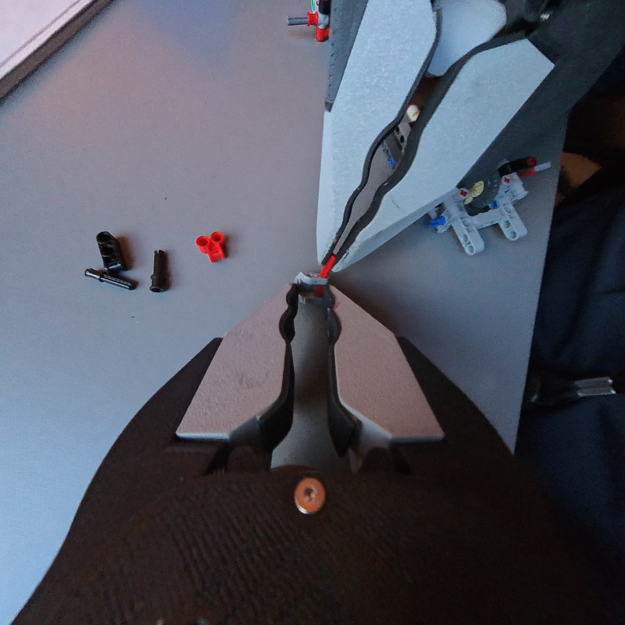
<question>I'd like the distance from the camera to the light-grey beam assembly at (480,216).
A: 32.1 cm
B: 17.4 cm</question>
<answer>B: 17.4 cm</answer>
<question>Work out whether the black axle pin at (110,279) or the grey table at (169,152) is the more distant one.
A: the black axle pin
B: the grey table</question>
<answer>B: the grey table</answer>
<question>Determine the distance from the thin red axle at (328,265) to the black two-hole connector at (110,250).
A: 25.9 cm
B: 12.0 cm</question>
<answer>B: 12.0 cm</answer>
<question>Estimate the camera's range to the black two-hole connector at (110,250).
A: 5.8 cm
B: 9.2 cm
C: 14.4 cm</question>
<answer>C: 14.4 cm</answer>
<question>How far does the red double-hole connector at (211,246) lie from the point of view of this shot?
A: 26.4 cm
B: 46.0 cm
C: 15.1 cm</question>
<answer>C: 15.1 cm</answer>
